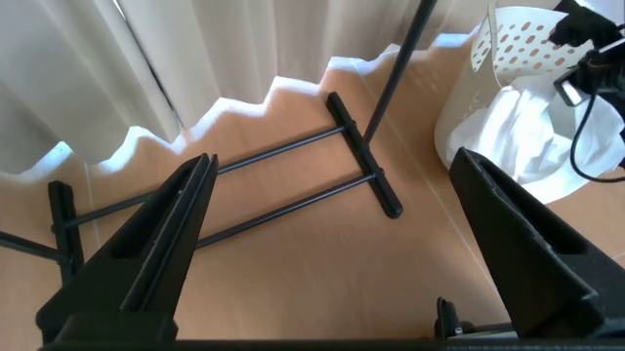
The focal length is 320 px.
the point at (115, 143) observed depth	32.8 in
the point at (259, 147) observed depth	35.5 in
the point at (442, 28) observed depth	40.4 in
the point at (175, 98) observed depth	29.9 in
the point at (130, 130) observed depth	34.5 in
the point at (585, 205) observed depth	34.6 in
